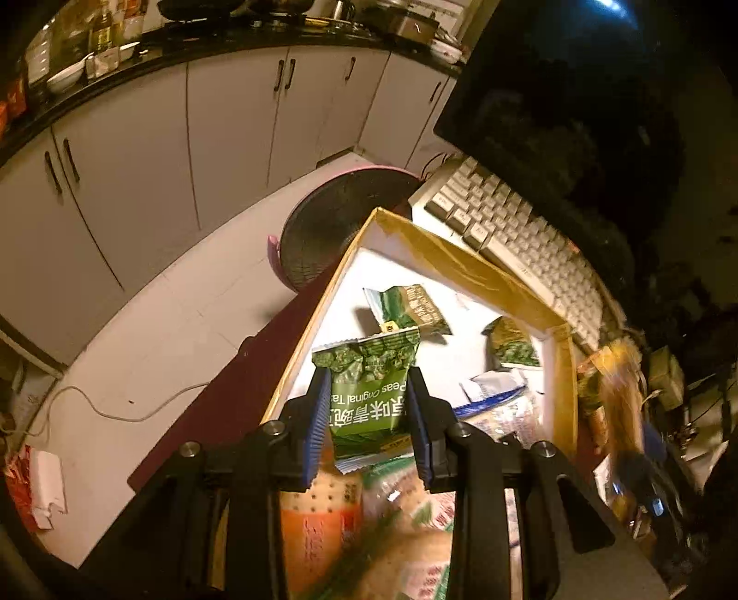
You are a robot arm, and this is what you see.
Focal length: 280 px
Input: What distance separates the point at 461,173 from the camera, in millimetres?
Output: 302 mm
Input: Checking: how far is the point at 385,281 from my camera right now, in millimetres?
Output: 233 mm
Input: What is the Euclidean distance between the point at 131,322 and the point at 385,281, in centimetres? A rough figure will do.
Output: 100 cm
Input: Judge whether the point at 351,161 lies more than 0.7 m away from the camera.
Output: Yes
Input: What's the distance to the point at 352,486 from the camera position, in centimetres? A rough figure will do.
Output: 13 cm
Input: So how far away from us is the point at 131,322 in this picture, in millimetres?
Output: 753 mm
